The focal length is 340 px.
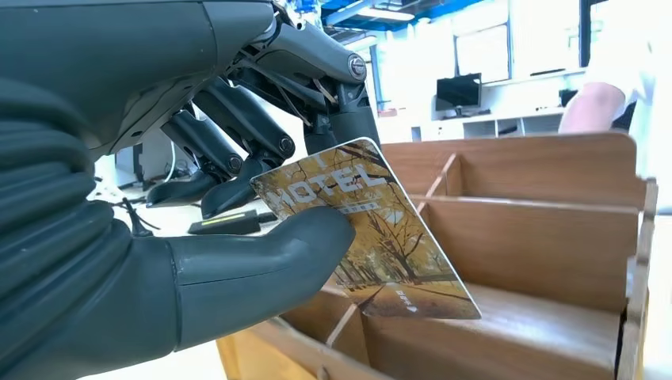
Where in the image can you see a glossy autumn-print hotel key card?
(372, 229)

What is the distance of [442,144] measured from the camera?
0.224 meters
